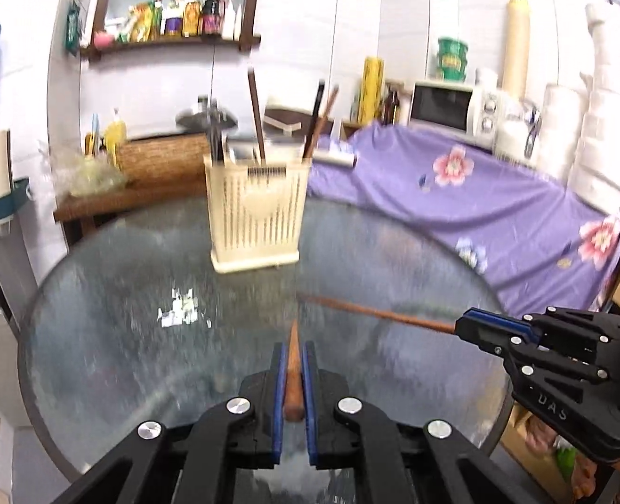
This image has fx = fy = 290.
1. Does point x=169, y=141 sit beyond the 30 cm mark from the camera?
yes
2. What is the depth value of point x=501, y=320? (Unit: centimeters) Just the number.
15.9
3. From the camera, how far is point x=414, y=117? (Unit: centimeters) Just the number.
116.7
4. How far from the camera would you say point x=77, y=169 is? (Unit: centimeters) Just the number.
62.4
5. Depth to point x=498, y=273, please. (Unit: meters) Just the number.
0.717
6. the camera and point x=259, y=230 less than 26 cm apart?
no
